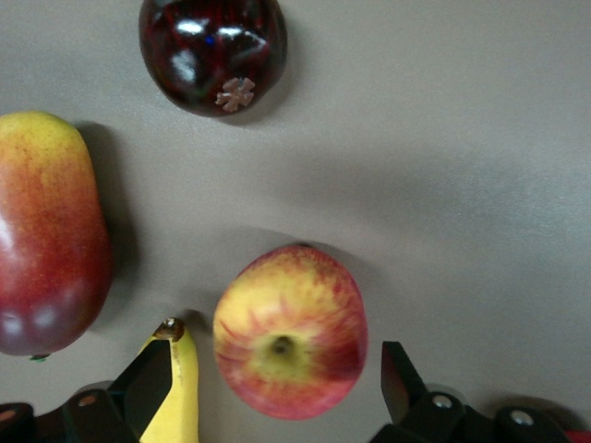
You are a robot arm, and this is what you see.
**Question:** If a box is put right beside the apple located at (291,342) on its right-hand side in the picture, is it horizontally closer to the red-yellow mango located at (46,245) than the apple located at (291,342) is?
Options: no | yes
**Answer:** no

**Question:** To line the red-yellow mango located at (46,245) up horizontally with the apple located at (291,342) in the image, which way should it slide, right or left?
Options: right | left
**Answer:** right

